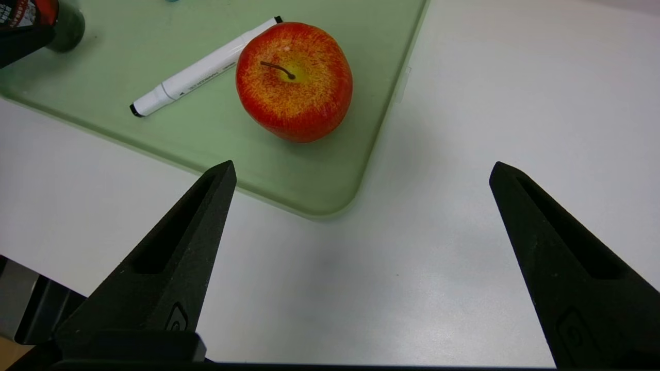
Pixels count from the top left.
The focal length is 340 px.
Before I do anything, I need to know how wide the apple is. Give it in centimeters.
7.2 cm

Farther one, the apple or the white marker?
the white marker

